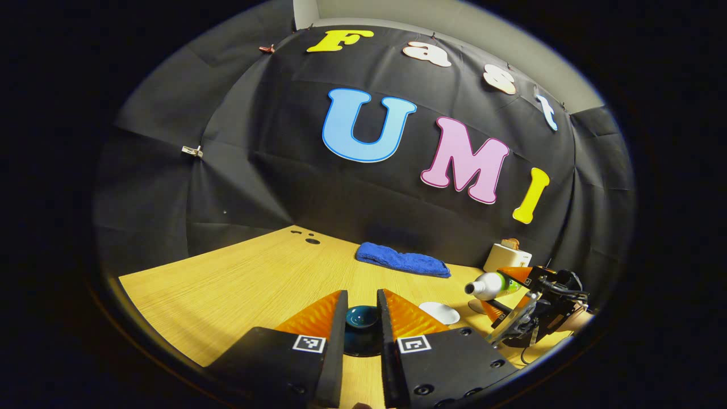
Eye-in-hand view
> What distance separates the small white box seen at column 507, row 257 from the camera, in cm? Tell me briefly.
Roughly 61.6 cm.
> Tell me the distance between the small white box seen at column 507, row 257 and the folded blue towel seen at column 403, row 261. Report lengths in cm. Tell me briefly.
Best guess: 49.5 cm.
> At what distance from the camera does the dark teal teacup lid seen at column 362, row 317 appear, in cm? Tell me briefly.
Estimated at 10.7 cm.
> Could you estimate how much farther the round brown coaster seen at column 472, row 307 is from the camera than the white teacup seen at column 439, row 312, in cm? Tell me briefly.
Depth difference is 9.7 cm.
